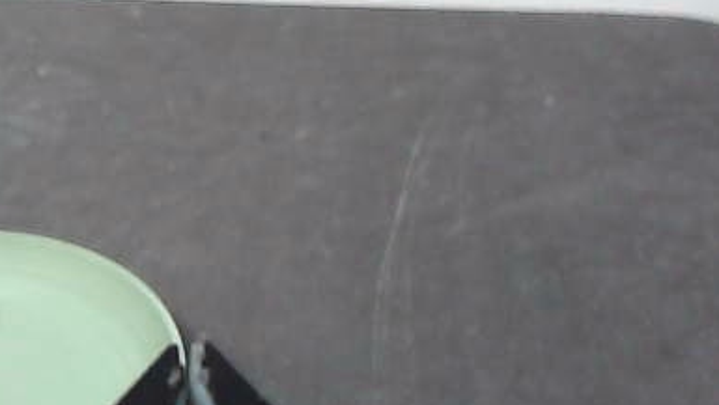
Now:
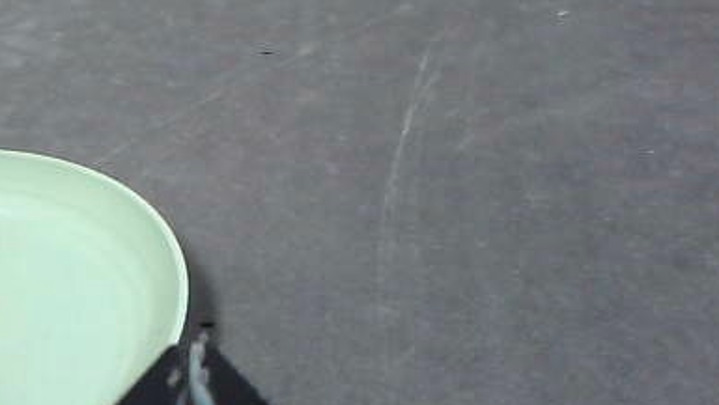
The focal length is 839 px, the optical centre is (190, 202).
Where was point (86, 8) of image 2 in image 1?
[90, 89]
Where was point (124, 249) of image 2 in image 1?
[123, 332]
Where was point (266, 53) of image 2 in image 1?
[263, 136]
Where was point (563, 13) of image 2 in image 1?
[550, 101]
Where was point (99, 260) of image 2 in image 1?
[99, 343]
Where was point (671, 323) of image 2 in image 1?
out of view
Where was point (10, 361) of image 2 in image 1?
out of view
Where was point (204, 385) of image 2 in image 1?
on the gripper
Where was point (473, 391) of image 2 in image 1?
out of view
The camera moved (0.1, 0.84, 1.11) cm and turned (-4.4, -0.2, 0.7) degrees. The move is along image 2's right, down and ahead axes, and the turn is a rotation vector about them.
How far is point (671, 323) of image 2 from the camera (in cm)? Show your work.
Same point in image 1: out of view, so can't triangulate
Estimated depth ≈ 31.0 cm
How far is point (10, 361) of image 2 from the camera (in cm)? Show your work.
Same point in image 1: out of view, so can't triangulate
Estimated depth ≈ 29.5 cm
